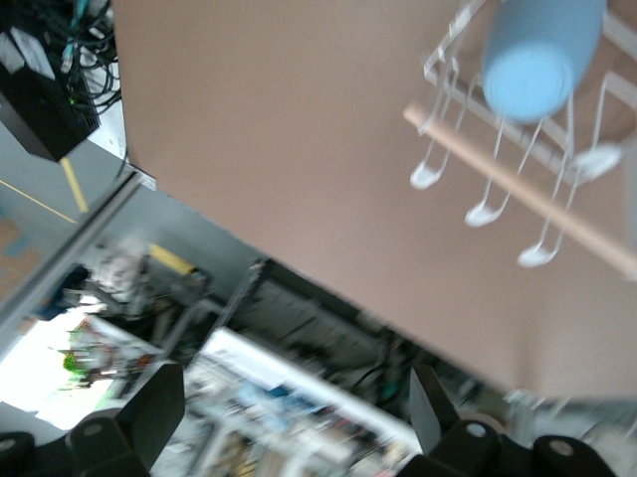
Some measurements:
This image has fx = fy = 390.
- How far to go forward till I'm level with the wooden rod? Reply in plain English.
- That'd be 147 millimeters.
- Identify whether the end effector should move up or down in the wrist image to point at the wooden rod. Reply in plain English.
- I'd say up.
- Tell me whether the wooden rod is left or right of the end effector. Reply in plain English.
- It's right for the wooden rod.
